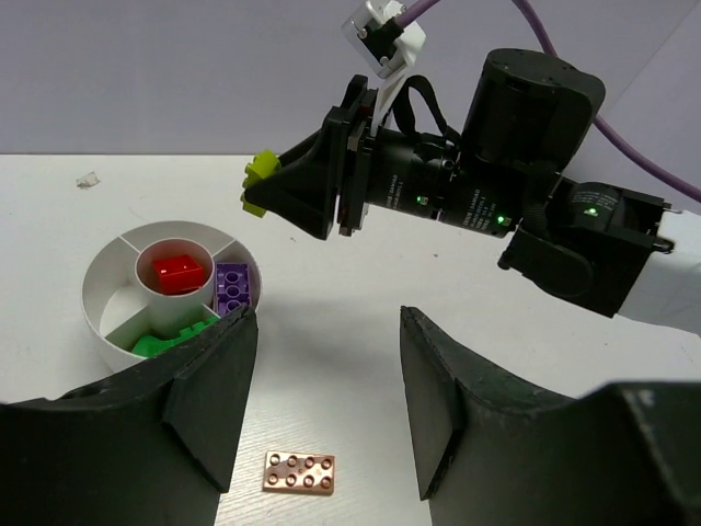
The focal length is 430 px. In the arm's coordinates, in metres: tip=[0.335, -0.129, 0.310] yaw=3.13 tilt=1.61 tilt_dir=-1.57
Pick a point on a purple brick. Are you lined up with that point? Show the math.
Purple brick: at (232, 287)
Going straight down, the gripper lands at: (240, 511)
Offset right in the picture ≈ -0.043 m
Offset up in the picture ≈ 0.165 m
Picture right, in the arm's axes = (cos(yaw), sin(yaw)) = (cos(3.13), sin(3.13)) = (-1.000, 0.012)
Picture up, in the arm's axes = (-sin(yaw), cos(yaw)) = (-0.012, -1.000)
Move = offset right * picture right + offset up * picture up = -0.043 * (-1.000, 0.012) + 0.165 * (-0.012, -1.000) = (0.041, -0.166) m
New position = tip + move = (0.335, -0.129) + (0.041, -0.166) = (0.376, -0.295) m
Distance to move = sqrt(0.041^2 + (-0.166)^2) = 0.171 m
Lined up (within 0.02 m)? 0.171 >= 0.02, so no
